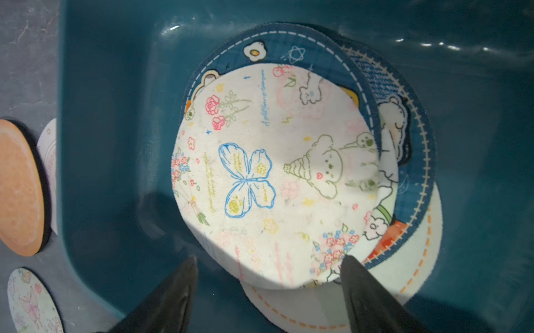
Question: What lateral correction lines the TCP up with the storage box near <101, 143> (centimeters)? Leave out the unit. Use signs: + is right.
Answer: -14.8

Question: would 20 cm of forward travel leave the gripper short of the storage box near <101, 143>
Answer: Nope.

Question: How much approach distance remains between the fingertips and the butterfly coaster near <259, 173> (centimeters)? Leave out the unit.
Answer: 7.3

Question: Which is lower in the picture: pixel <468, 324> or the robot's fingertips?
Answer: Pixel <468, 324>.

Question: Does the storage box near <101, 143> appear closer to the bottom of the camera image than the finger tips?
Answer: Nope.

